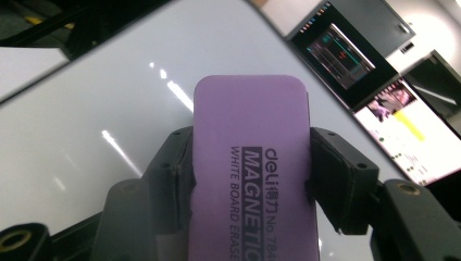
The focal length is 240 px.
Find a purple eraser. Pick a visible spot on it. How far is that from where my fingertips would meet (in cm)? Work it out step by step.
Where the fingertips would meet: at (248, 148), depth: about 11.2 cm
Purple eraser: at (253, 221), depth: about 8.5 cm
Forward = object depth - fingertip depth = 8.5 - 11.2 = -2.7 cm
Right of the fingertips: about 0.0 cm
Down from the fingertips: about 2.4 cm
Distance = sqrt(forward^2 + right^2 + down^2) = sqrt((-2.7)^2 + 0.0^2 + 2.4^2) = 3.6 cm
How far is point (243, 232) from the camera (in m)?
0.084
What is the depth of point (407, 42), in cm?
343.8
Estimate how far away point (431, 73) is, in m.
3.326
